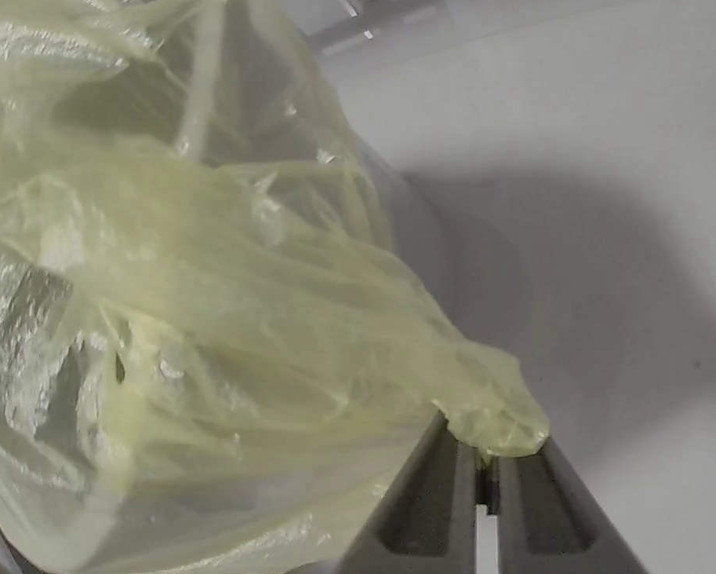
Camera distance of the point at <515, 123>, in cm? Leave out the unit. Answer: 27.5
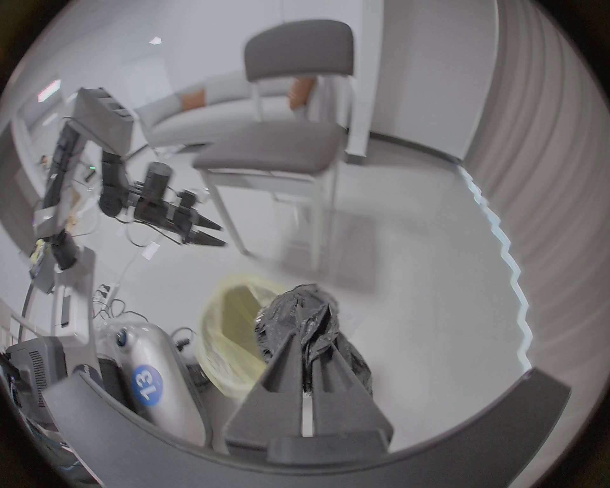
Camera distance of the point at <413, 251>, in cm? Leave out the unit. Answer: 69.1
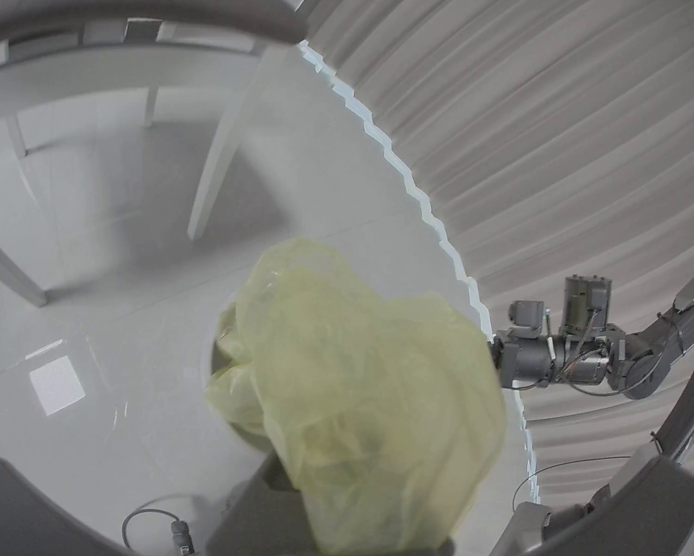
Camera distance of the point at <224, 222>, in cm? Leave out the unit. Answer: 50.9
